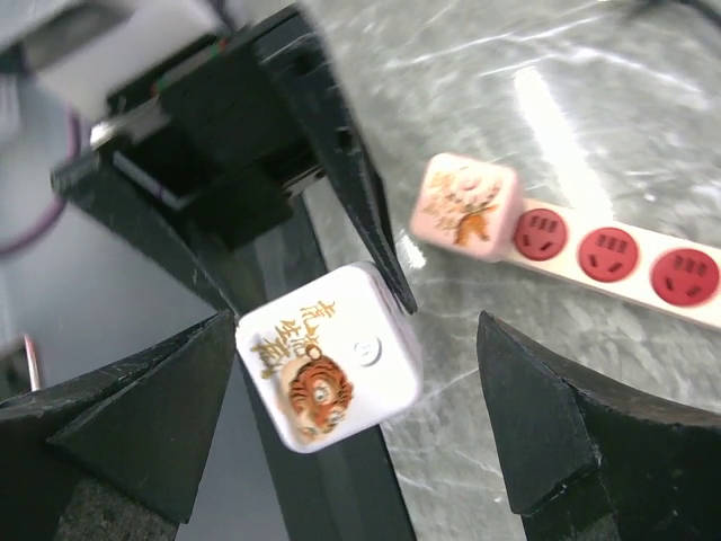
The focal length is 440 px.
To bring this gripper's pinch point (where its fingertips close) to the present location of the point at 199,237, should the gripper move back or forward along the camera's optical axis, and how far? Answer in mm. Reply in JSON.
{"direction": "forward", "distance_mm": 48}

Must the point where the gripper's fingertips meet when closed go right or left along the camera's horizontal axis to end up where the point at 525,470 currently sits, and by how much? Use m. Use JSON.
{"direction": "right", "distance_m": 0.041}

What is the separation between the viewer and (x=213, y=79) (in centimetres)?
15.5

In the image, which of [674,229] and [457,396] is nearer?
[674,229]

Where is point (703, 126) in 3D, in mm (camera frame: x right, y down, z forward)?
(230, -97, 301)

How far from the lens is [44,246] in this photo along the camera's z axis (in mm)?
585

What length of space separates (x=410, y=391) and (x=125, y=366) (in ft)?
0.304

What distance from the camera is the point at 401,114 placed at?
0.394 meters

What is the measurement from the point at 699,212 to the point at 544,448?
29.0cm

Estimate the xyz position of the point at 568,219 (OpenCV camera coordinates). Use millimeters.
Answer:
(137, -33, 303)

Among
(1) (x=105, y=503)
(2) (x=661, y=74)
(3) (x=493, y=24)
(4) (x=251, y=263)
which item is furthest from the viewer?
(4) (x=251, y=263)

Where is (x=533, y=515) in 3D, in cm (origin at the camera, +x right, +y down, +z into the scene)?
(3.6, 5.4, 9.6)

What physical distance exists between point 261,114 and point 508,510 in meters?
0.319

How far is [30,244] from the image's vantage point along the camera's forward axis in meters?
0.598

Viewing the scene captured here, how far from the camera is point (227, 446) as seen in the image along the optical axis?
1.407 feet

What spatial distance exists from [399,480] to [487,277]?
0.591 feet

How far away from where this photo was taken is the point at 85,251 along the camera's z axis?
1.804 feet

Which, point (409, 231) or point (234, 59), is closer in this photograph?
point (234, 59)

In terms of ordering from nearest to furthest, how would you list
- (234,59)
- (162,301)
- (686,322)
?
(234,59)
(686,322)
(162,301)

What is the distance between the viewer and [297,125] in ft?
0.617

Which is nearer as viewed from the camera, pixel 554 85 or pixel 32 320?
pixel 554 85

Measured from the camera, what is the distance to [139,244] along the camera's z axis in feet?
0.563

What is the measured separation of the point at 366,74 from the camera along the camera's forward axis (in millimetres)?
412

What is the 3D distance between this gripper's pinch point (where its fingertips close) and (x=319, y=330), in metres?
0.015

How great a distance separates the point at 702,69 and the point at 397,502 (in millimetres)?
392

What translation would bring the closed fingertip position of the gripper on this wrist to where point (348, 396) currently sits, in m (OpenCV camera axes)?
(-0.002, 0.027, 0.008)

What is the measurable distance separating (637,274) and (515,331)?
0.205 m
